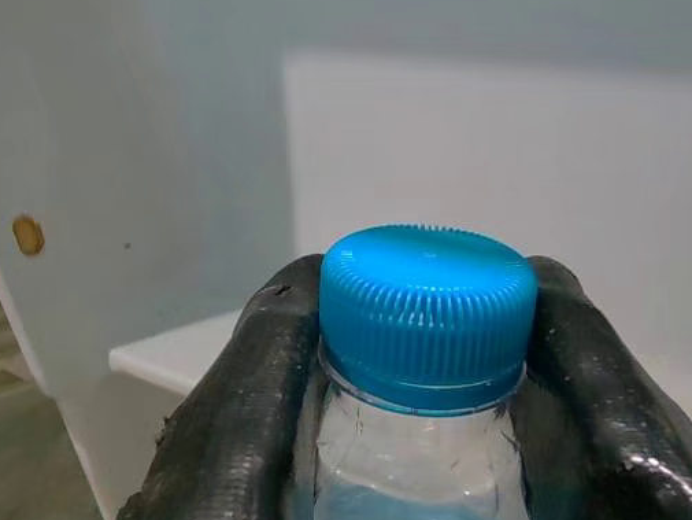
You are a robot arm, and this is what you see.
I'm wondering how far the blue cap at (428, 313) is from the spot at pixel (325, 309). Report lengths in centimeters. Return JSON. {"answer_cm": 1.4}
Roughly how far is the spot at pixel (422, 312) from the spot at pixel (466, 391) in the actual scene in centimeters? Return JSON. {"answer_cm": 1.4}
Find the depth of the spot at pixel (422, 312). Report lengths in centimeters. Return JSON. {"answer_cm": 6.5}
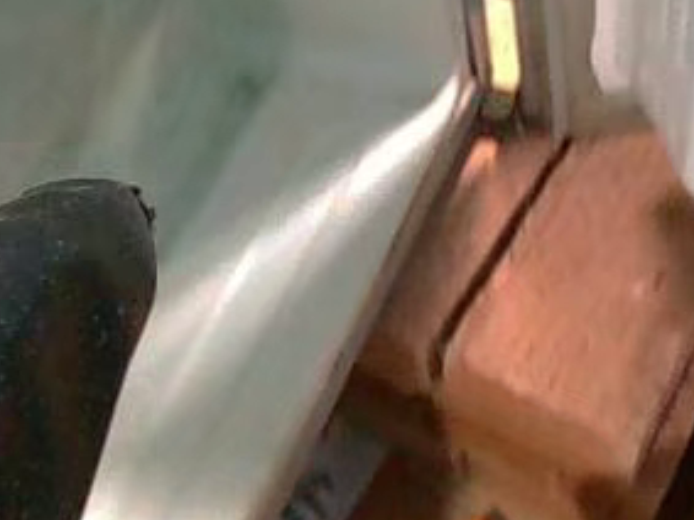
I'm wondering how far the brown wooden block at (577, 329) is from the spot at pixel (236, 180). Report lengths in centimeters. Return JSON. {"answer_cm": 15.2}
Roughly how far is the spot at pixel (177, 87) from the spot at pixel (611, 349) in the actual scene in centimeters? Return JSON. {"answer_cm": 20.4}
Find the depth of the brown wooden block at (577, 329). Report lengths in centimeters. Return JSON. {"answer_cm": 41.1}
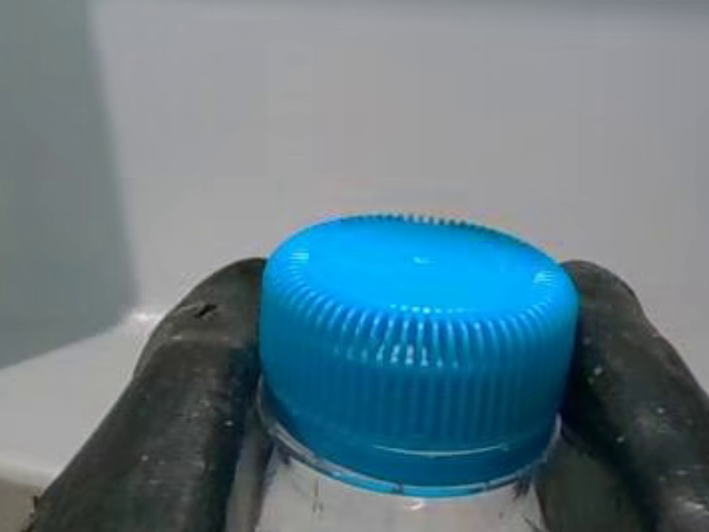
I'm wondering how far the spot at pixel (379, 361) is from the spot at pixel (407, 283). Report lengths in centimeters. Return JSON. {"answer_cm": 0.8}
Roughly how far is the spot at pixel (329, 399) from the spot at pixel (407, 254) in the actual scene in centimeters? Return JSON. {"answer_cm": 1.6}
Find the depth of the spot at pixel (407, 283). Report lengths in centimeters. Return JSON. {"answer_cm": 7.0}
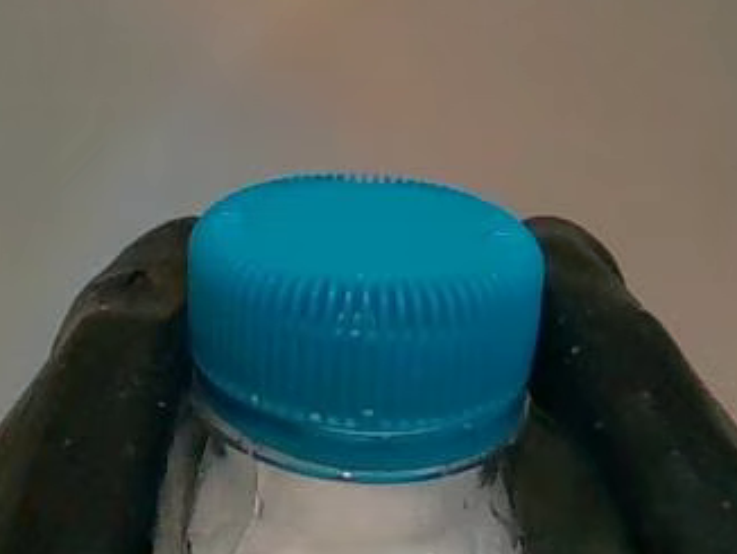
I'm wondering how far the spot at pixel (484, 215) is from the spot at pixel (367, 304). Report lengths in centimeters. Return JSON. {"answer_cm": 1.7}
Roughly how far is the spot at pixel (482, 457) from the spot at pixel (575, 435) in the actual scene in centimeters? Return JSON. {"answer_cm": 0.9}
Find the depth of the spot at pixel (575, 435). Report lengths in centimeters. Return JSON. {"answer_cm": 7.1}
